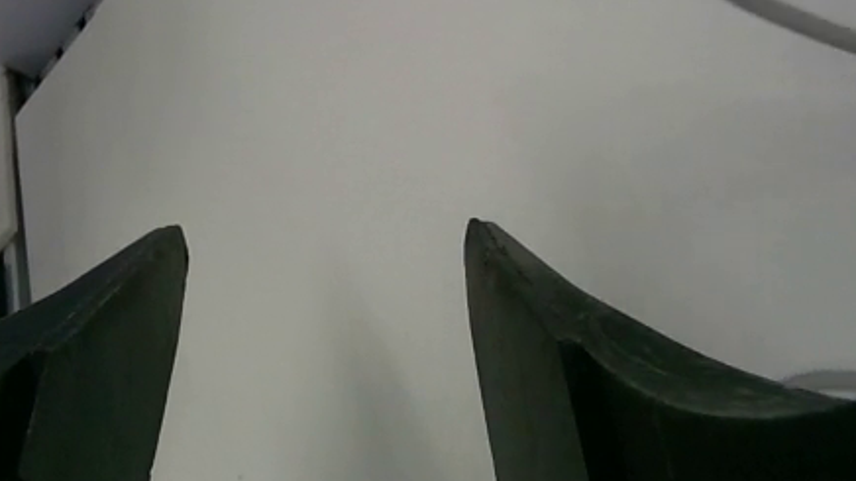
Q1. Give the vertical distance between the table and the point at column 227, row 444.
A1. It's 0mm up.

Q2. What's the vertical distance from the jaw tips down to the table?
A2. The tips are 87mm up.

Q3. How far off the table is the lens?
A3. The camera is at 189mm.

